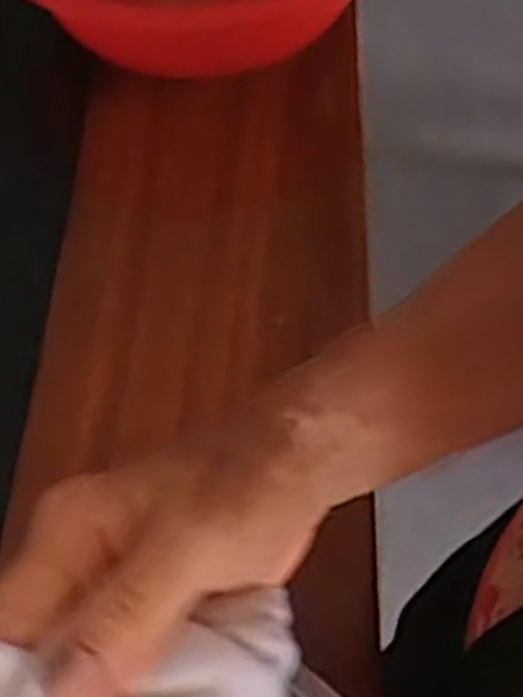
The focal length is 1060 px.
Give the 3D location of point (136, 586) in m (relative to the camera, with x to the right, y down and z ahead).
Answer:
(-0.031, 0.059, 0.267)

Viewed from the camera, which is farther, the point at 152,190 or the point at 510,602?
the point at 152,190

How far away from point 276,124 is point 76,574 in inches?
20.28

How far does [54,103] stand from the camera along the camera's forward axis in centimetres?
74.0

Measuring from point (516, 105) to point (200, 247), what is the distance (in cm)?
168.7

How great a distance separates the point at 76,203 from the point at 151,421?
171 mm

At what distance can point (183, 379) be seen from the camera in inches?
23.35

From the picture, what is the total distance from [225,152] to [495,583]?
365 mm

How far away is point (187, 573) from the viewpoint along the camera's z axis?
10.71 inches

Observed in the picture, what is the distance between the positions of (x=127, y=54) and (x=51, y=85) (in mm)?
98

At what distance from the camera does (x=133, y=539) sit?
0.915 ft

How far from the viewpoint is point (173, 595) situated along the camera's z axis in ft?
0.885

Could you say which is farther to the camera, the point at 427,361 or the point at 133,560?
the point at 427,361

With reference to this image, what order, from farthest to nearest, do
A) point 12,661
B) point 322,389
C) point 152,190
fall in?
point 152,190 > point 322,389 > point 12,661

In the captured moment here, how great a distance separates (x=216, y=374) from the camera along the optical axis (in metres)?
0.598

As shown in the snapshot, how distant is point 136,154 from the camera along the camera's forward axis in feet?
2.319

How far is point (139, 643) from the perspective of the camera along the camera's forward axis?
10.42 inches

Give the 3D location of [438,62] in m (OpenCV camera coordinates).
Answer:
(0.350, -0.566, 2.094)

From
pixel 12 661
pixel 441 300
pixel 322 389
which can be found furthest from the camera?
pixel 441 300

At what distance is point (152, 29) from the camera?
0.633 m

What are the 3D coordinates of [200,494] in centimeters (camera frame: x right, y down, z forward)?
(-1.6, 3.8, 28.4)

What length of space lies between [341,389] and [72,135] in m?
0.465

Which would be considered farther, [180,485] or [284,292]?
[284,292]
